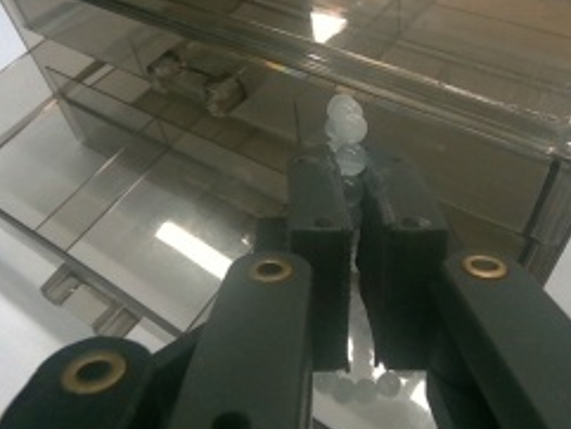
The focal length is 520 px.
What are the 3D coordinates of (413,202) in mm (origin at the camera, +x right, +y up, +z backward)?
(21, 2, -85)

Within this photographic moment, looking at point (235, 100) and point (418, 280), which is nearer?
point (418, 280)

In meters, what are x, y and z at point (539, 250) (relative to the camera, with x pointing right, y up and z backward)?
(0.066, -0.009, -0.130)

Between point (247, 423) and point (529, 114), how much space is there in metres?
0.10

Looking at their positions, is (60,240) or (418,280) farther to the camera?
(60,240)

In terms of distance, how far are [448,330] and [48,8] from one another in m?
0.20

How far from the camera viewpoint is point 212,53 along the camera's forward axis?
0.16 m

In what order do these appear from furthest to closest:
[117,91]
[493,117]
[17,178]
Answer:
[17,178] → [117,91] → [493,117]

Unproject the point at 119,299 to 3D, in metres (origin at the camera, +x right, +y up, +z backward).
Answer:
(-0.046, -0.024, -0.148)

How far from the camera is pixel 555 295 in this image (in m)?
0.20

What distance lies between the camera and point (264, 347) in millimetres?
61

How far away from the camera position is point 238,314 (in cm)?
6.6

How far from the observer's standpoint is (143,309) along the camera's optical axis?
0.474 feet

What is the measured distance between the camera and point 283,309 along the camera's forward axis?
0.220 feet

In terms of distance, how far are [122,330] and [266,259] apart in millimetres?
96

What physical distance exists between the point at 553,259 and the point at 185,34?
4.80 inches

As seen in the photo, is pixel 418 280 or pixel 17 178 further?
pixel 17 178

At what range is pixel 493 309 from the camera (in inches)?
2.53

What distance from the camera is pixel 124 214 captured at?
0.25 meters

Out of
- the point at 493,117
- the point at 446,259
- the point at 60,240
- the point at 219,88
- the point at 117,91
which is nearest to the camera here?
the point at 446,259

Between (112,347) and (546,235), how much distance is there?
10.6cm

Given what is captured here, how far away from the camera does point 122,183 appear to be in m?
0.26

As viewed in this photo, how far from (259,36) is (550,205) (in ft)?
0.29
